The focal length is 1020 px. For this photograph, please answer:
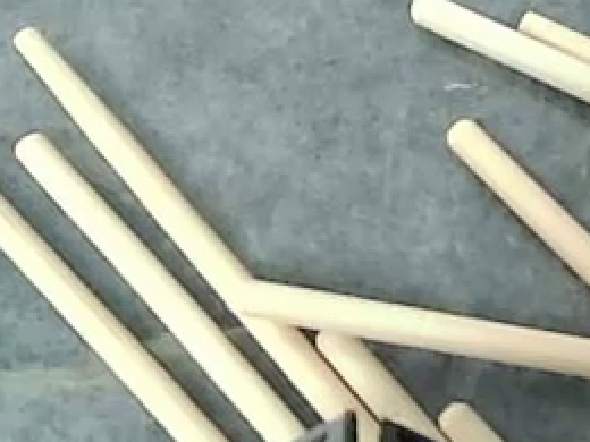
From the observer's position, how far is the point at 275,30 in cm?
17.0

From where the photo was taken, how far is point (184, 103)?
167 mm

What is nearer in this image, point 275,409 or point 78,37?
point 275,409

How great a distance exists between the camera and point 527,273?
0.496 ft

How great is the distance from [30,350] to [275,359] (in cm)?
3.7

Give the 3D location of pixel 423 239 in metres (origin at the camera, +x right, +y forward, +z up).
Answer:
(0.019, 0.155, -0.003)

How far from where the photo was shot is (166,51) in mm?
171

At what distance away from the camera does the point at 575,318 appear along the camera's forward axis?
0.485 ft

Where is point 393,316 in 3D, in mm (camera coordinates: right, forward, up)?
(14, 146, -14)

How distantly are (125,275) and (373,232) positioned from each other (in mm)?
38

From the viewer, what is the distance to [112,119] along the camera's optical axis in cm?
16.7

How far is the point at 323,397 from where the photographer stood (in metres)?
0.15

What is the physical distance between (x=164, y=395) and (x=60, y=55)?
59 mm

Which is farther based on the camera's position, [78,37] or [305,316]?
[78,37]

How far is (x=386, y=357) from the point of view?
0.492 feet

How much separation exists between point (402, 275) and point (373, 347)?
0.039 feet

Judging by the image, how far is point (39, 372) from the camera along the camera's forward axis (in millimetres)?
156

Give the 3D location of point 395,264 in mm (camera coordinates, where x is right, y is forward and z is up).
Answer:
(15, 154, -6)

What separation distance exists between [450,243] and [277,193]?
2.8cm
